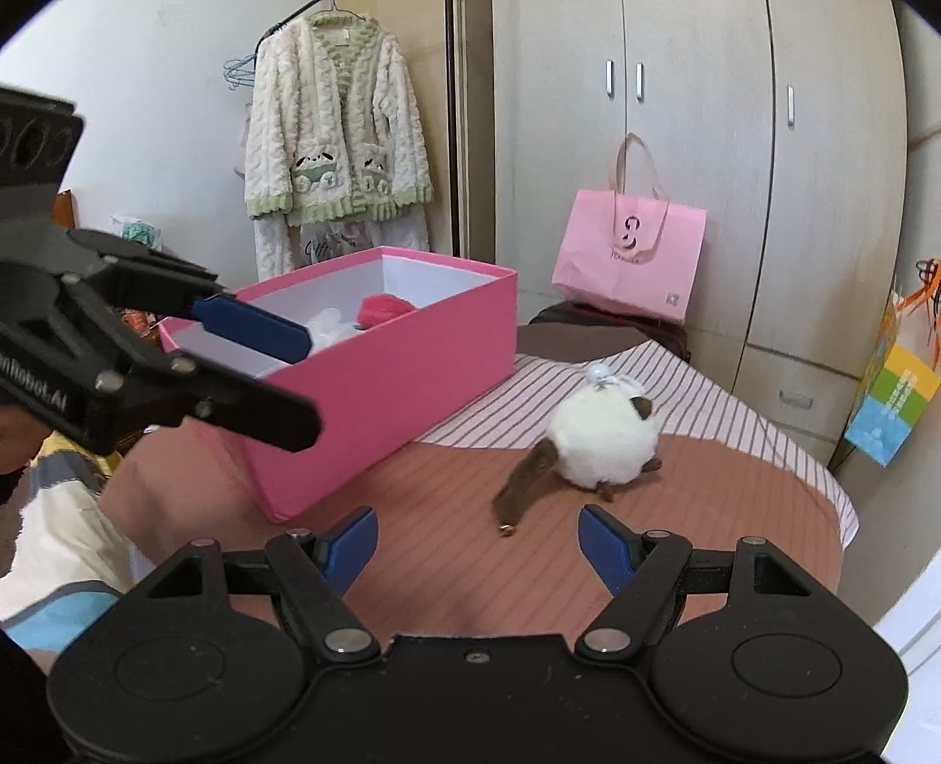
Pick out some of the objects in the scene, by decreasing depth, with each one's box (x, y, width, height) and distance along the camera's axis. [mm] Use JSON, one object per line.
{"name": "white fluffy cardigan", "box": [245, 11, 188, 268], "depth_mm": 952}
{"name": "pink shopping bag", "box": [552, 133, 154, 191], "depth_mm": 871}
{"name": "red plush toy", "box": [356, 293, 60, 37], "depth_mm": 383}
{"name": "pink box", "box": [161, 247, 356, 274], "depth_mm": 303}
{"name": "white plush toy", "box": [493, 364, 169, 171], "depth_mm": 284}

